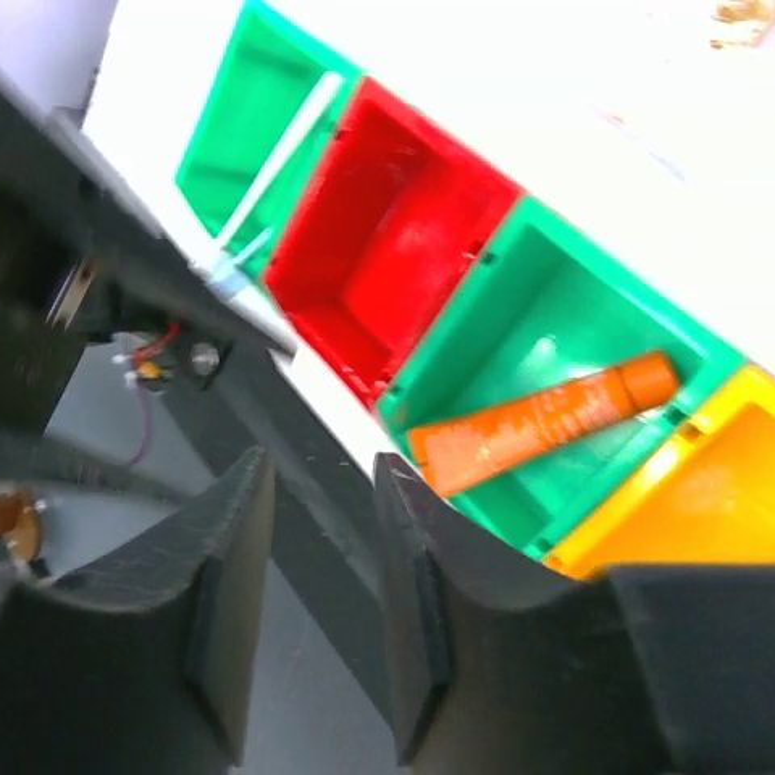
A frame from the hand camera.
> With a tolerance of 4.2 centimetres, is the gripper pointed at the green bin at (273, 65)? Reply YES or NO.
NO
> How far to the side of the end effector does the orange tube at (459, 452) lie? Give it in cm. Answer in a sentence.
The horizontal offset in the image from the tool tip to the orange tube at (459, 452) is 7.7 centimetres right.
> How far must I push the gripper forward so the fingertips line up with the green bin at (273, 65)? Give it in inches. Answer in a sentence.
The gripper's remaining advance to be level with the green bin at (273, 65) is 14.3 inches.
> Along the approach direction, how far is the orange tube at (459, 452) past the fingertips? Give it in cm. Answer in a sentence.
The forward distance from the fingertips along the approach axis to the orange tube at (459, 452) is 12.8 centimetres.
